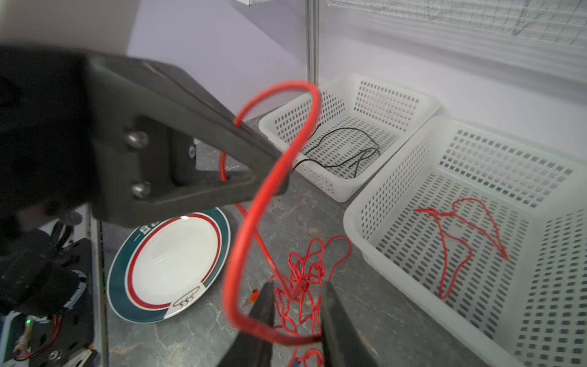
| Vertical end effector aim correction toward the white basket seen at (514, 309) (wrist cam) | Down |
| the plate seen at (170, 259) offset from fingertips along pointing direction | 8.1 inches |
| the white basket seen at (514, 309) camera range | 11.0 inches |
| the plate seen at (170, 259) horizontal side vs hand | Left |
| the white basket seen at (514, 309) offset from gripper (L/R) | 11.8 inches right |
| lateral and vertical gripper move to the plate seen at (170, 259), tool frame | 8.8 inches left and 8.0 inches down |
